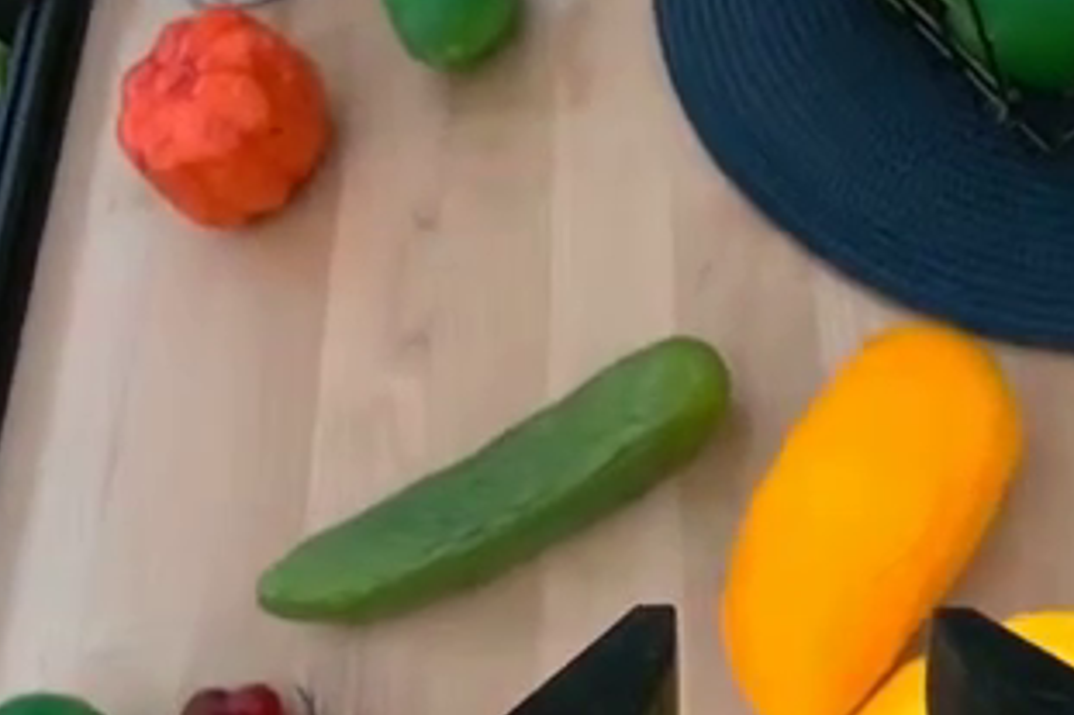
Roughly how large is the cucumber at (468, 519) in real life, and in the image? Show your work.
Physical span: about 15.4 cm
Endpoints: (297, 618), (728, 371)
Span in pixels = sqrt((728 - 297)^2 + (618 - 371)^2) = 497 px
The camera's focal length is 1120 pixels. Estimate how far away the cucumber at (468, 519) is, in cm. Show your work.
Distance = focal length * physical span / span in pixels = 1120 * 15.4 / 497 = 34.7 cm
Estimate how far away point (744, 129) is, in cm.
38.1
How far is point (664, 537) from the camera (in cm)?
34.5
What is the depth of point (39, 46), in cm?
51.2
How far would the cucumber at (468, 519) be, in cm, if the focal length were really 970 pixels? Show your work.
Distance = focal length * physical span / span in pixels = 970 * 15.4 / 497 = 30.1 cm
